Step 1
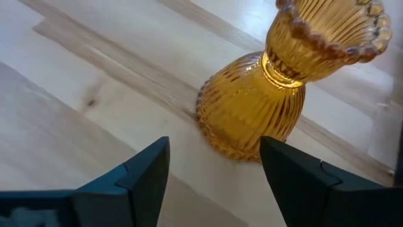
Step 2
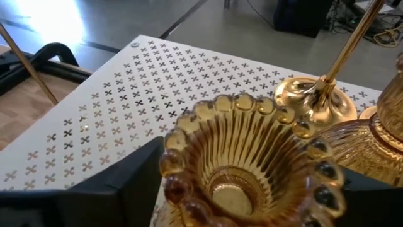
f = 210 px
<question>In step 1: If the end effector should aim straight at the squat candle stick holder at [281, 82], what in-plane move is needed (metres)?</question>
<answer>right 0.028, up 0.035</answer>
